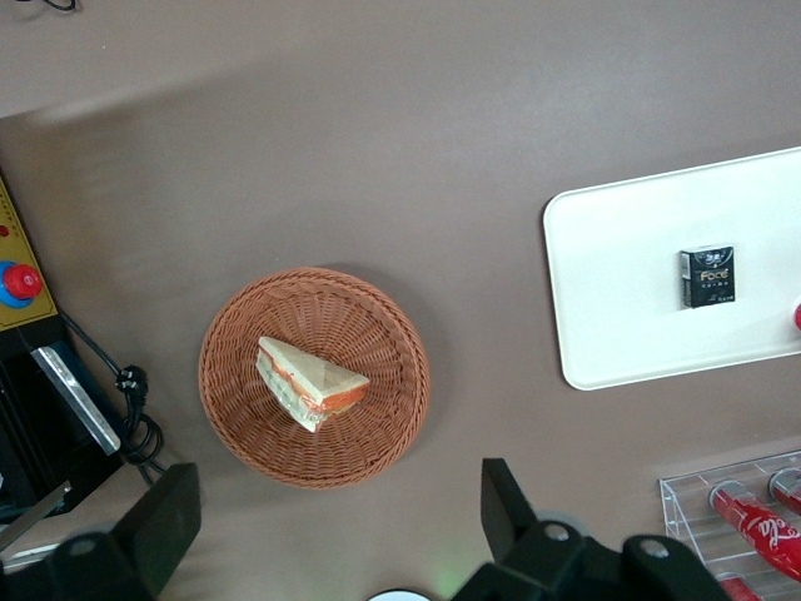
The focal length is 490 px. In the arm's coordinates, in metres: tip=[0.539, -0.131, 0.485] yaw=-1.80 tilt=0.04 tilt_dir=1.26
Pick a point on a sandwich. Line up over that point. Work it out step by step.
Sandwich: pixel (311, 382)
Spot straight below the gripper: (405, 287)
Offset right in the picture ~ -0.104 m
Offset up in the picture ~ -0.094 m
Picture right, in the arm's axes = (cos(yaw), sin(yaw)) = (cos(-1.80), sin(-1.80)) = (-0.227, -0.974)
Picture up, in the arm's axes = (-sin(yaw), cos(yaw)) = (0.974, -0.227)
Move = offset right * picture right + offset up * picture up = -0.104 * (-0.227, -0.974) + (-0.094) * (0.974, -0.227) = (-0.068, 0.123) m
New position = tip + move = (0.539, -0.131) + (-0.068, 0.123) = (0.471, -0.008) m
Length of the move = sqrt((-0.068)**2 + 0.123**2) = 0.141 m
Lined up before the move (within 0.02 m)? 0.141 >= 0.02, so no
